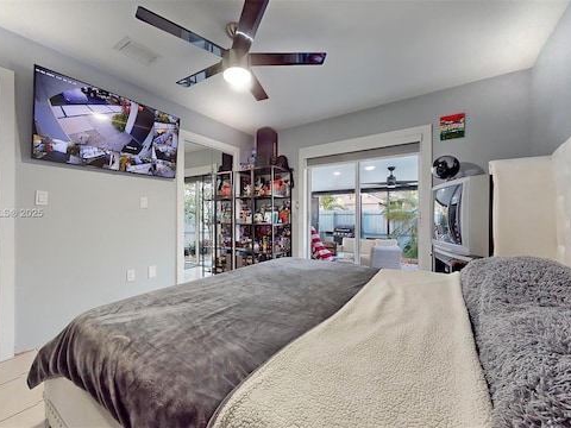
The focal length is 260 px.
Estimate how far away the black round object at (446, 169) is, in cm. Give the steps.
Endpoints: (432, 167), (460, 167)
True size ~ 27.8 cm
Size in pixels = 460 - 432 = 28 px
Depth = focal length * true size / size in pixels = 260 * 27.8 / 28 = 258.1 cm
